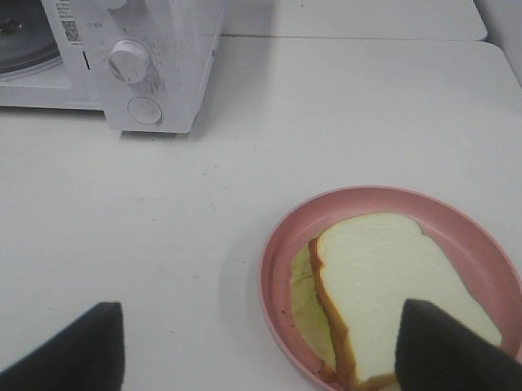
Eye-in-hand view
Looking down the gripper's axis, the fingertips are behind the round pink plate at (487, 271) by 259 mm.
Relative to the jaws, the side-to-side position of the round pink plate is 198 mm right.
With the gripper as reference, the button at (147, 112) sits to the left.
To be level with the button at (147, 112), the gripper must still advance 420 mm.
